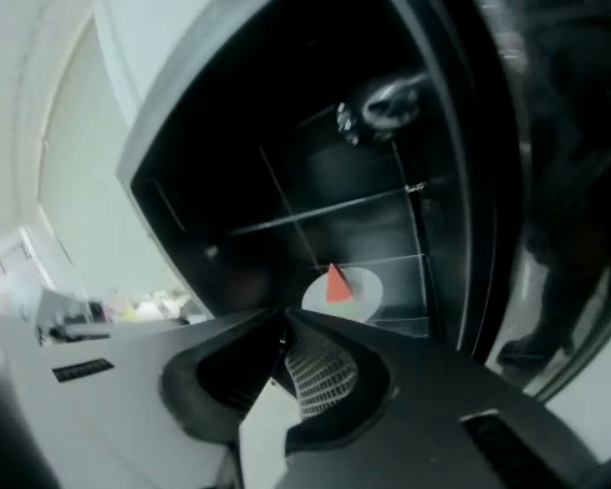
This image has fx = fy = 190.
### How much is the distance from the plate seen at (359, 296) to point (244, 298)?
roughly 21.9 cm

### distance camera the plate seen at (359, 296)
roughly 35.5 cm

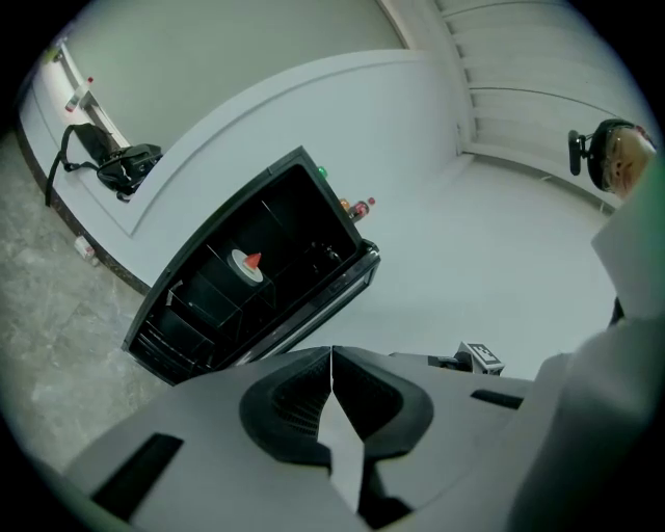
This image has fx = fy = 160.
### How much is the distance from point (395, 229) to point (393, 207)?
roughly 15.9 cm

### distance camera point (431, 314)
roughly 66.6 cm

